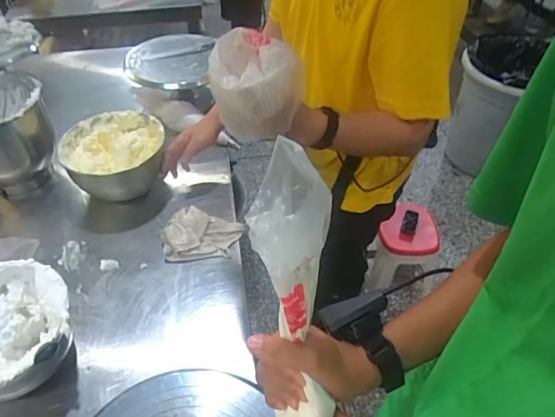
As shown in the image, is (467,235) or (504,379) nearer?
(504,379)

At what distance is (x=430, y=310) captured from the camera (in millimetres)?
450

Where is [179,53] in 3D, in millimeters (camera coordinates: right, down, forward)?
(-258, -406, 1115)

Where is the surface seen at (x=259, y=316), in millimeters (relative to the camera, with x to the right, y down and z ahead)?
(-68, 404, 1613)

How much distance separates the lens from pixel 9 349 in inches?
24.18

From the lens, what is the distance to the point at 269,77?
0.551 metres

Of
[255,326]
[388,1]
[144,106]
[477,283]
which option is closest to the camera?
[477,283]

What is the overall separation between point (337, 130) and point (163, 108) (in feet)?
1.968

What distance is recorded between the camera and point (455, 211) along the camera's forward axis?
195.0 centimetres

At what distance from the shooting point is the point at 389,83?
2.329 feet

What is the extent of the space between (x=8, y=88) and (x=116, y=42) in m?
1.136

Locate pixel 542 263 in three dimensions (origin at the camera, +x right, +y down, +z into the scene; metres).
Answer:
(0.191, 0.039, 0.321)

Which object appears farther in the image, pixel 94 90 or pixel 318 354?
pixel 94 90

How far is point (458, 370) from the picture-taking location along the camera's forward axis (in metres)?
0.394

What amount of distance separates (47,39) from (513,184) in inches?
76.80

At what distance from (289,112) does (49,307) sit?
0.448m

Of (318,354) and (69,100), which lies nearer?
(318,354)

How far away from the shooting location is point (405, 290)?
166.9 cm

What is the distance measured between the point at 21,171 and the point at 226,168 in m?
0.450

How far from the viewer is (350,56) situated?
0.750 meters

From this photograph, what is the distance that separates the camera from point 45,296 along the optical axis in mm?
623

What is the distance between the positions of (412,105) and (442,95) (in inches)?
1.80

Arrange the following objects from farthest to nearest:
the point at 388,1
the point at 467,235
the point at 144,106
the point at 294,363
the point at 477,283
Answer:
the point at 467,235, the point at 144,106, the point at 388,1, the point at 477,283, the point at 294,363
